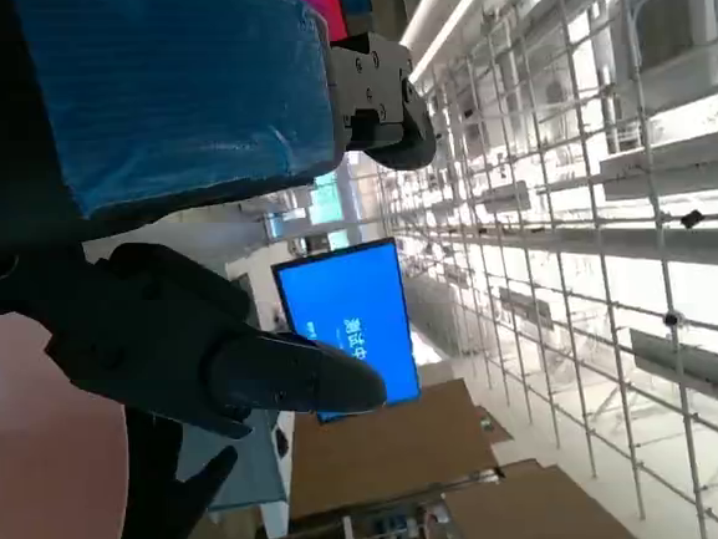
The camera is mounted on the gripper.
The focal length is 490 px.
Which is the closer of the two, the surface at (x=609, y=50) or the surface at (x=707, y=149)? The surface at (x=707, y=149)
I'm checking: the surface at (x=683, y=121) further than 6 m from the camera? No
Find the distance between the surface at (x=579, y=196) and the camera. No need to be exact. 3.6 m
For this image, determine the depth of the surface at (x=634, y=32). No need to be exact. 2.8 m
Compute the norm of the vector from the surface at (x=707, y=149) to the surface at (x=630, y=503). No need to be exact. 2.4 m
How far does the camera sit from the surface at (x=597, y=70)? No need to be exact. 3.1 m
